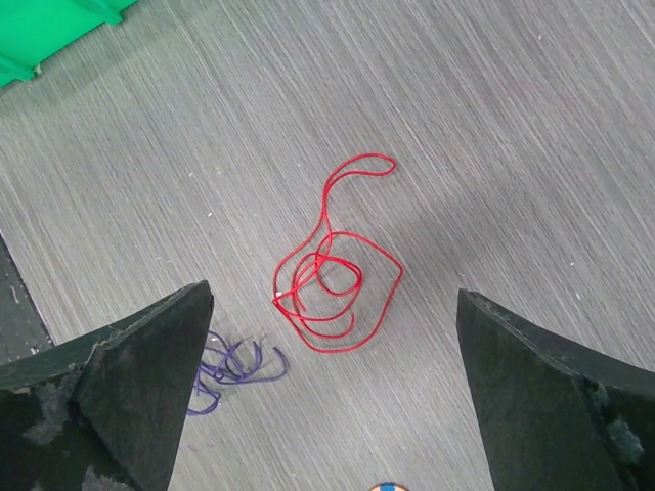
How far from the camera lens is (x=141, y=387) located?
0.330ft

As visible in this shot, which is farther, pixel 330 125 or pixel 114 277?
pixel 114 277

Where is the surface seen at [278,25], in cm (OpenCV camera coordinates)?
(-3.6, -16.4, 32.9)

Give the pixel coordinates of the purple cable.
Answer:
(225, 362)

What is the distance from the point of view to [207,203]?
1.119ft

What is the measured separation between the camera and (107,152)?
35.8 centimetres

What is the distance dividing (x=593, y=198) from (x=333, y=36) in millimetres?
213

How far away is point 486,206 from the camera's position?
0.300 meters

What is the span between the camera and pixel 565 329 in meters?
0.290

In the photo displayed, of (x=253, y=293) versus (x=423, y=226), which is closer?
(x=423, y=226)

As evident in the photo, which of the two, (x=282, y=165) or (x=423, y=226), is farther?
(x=282, y=165)

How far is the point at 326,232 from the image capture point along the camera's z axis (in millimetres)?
322

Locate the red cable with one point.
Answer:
[338,270]

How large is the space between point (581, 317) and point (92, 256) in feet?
1.209

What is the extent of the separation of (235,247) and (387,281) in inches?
4.59

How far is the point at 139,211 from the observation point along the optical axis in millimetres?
353

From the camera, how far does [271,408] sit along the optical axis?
1.087 feet

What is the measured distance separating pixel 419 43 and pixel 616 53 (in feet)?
0.425

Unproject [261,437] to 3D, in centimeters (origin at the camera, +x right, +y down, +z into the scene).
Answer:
(-4.9, 14.5, 33.3)
